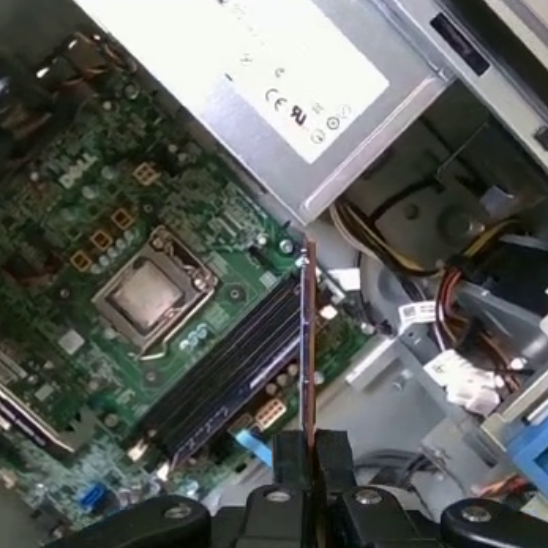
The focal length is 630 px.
[request] How wide is the processor socket where the fingers would close on it?
[reply] I'd put it at 2.6 inches.
